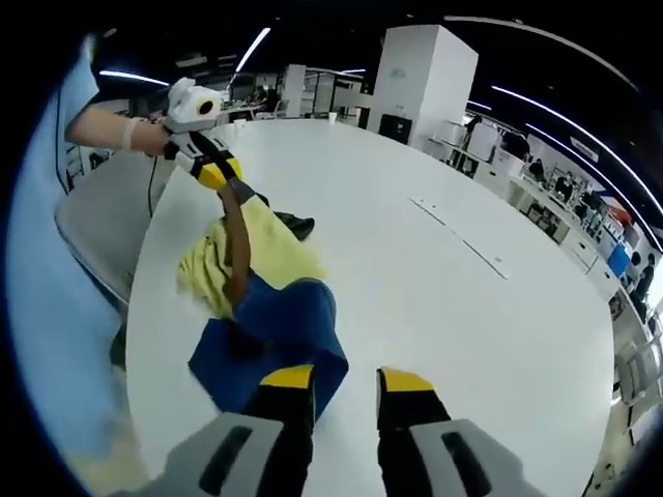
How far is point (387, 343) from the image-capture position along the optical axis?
20.9 centimetres

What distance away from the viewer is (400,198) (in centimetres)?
47.9

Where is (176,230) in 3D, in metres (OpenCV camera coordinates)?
(-0.279, -0.058, 0.284)

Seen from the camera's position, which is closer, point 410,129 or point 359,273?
point 359,273

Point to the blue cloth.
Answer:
(280,337)

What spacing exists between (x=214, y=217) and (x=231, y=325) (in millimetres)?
227

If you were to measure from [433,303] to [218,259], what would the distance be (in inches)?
10.21

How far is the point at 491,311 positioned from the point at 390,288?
6.41 inches

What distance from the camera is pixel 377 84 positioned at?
2.35 metres

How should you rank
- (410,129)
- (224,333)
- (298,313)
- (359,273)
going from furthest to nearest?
1. (410,129)
2. (359,273)
3. (224,333)
4. (298,313)

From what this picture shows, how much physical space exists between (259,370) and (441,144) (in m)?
3.26

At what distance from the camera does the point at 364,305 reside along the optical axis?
0.787ft

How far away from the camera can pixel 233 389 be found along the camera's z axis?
0.467 feet

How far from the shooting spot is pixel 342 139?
0.94m

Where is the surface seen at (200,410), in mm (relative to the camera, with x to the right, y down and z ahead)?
(-121, 124, 125)

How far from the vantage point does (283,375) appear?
0.296ft

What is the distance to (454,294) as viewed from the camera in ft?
0.90

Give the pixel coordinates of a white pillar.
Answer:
[420, 78]

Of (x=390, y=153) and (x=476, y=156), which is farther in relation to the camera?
(x=476, y=156)
